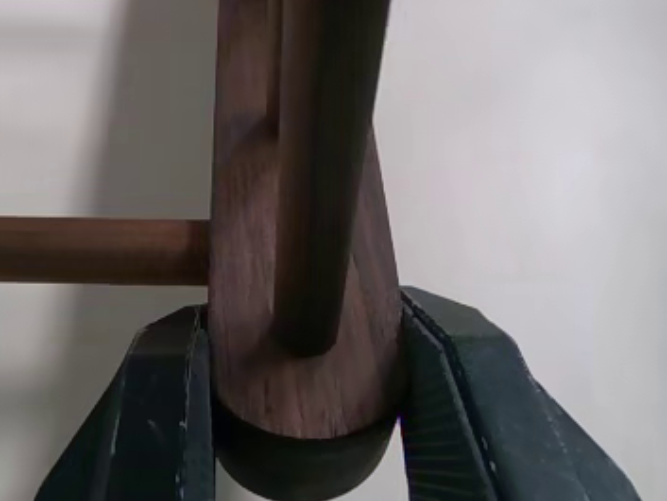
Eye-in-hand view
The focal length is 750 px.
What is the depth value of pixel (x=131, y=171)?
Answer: 16.7cm
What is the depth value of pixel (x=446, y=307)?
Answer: 9.0cm
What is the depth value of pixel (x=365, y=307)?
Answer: 9.2cm
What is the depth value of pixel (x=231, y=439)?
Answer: 8.3cm
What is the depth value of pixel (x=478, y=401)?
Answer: 7.2cm
